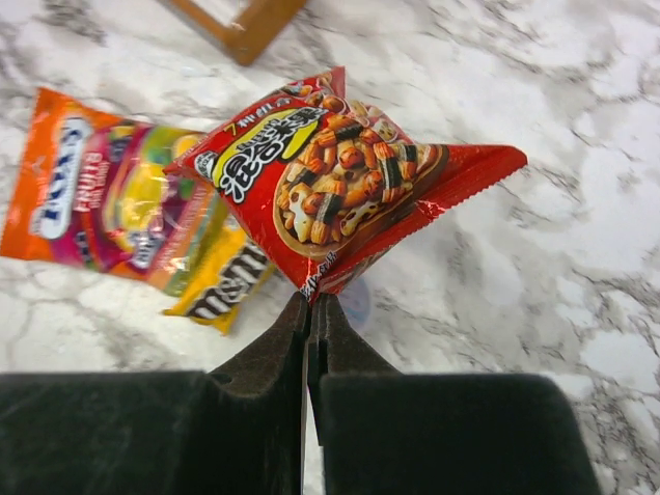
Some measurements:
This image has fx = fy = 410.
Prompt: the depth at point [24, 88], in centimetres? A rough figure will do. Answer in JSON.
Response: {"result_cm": 35}

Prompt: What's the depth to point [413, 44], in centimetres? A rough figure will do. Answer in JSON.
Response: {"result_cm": 33}

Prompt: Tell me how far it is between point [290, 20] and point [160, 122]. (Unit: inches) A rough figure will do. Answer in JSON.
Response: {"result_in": 5}

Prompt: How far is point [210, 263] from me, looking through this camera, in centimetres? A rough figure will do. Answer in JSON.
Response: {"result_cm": 29}

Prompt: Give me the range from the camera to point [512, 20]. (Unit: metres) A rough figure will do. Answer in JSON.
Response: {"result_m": 0.33}

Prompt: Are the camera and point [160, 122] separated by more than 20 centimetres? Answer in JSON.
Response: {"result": true}

